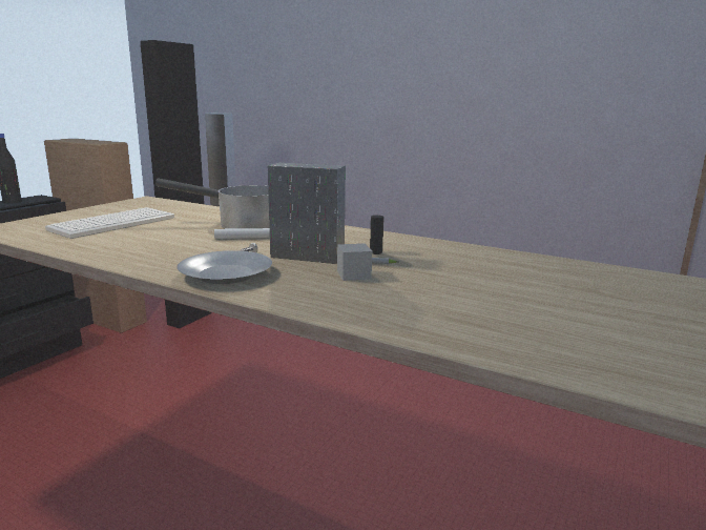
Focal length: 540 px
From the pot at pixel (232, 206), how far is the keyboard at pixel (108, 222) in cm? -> Around 33.7 cm
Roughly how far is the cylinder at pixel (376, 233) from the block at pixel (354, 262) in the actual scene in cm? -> Around 18.4 cm
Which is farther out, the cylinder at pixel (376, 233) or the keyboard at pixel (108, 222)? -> The keyboard
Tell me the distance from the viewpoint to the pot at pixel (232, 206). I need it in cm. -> Around 137.4 cm
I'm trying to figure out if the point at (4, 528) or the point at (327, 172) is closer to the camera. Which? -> The point at (327, 172)
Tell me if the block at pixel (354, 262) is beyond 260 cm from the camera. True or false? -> False
